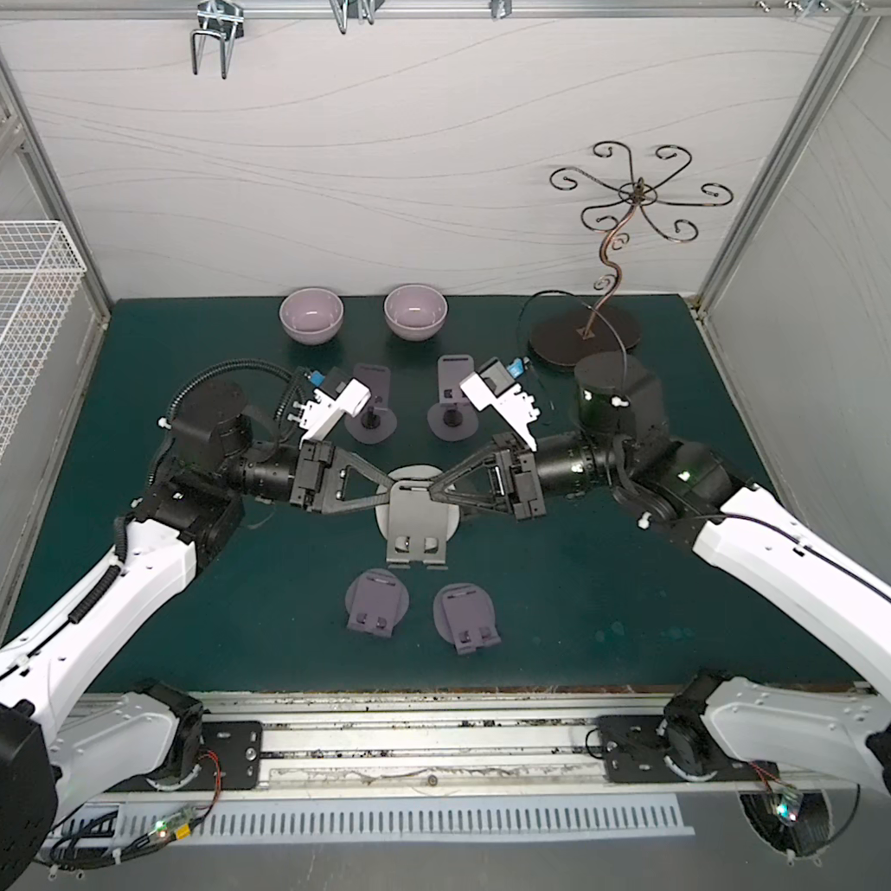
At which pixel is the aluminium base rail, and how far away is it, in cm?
(322, 747), 76.5 cm
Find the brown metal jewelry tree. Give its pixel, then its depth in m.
(592, 332), 1.166 m
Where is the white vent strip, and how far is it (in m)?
(217, 819), 0.713 m
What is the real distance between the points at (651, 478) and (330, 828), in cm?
54.0
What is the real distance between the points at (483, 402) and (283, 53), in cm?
60.0
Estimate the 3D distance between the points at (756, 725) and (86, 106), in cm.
114.5
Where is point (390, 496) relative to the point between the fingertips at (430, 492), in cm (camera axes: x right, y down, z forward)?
-3.9, 0.3, -0.4
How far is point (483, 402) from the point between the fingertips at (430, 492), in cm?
10.5
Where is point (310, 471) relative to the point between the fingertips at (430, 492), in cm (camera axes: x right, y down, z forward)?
-11.6, -2.5, -2.4
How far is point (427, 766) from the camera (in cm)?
74.4
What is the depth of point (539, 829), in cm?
71.2
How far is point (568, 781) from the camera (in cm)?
74.1
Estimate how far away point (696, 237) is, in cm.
86.4
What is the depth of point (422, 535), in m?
0.626
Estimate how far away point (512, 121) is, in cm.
98.4
